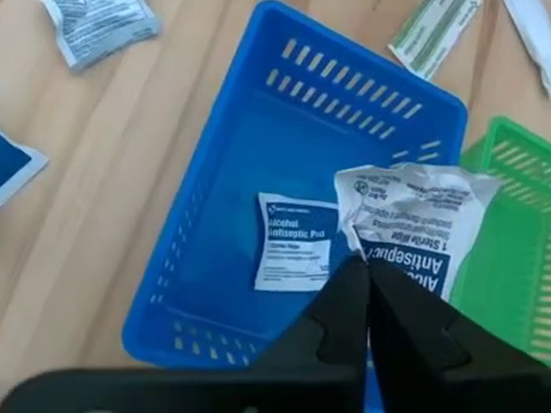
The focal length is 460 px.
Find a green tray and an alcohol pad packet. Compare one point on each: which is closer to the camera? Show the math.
Green tray: at (541, 289), depth ~ 29.1 cm
Alcohol pad packet: at (413, 206), depth ~ 11.2 cm
Comparison: 11.2 < 29.1
Closer: alcohol pad packet
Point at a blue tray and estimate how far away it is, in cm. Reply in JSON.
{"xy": [322, 110], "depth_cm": 24.9}
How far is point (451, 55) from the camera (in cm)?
30.1
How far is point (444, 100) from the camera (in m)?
0.221
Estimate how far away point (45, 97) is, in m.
0.206
